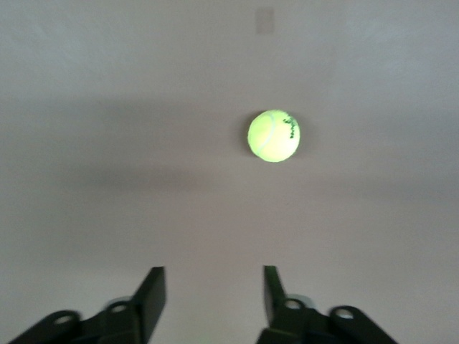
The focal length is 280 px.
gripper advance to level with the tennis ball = 194 mm.
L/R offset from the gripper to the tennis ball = Right: 63 mm.
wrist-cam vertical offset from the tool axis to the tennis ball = Up: 92 mm.
